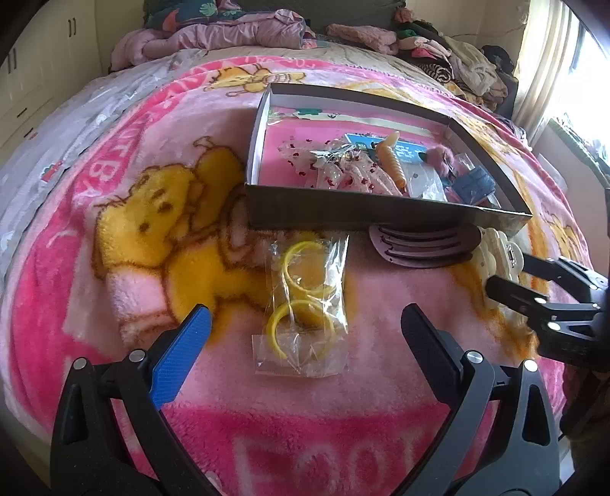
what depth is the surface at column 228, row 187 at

18.5 cm

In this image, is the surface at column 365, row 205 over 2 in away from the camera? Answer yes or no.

yes

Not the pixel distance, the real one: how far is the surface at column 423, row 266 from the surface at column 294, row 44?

115.8 cm

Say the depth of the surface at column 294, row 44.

80.8 cm

